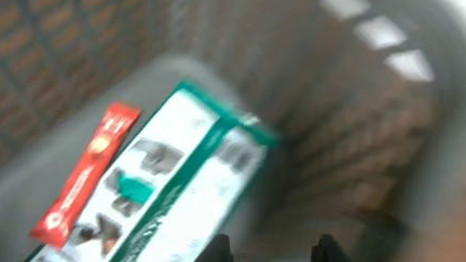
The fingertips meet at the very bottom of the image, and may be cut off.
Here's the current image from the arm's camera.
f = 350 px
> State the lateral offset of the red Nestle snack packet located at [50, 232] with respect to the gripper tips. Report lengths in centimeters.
20.7 cm left.
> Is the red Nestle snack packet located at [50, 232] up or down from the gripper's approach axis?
Down.
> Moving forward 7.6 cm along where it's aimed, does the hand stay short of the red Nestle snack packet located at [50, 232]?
Yes.
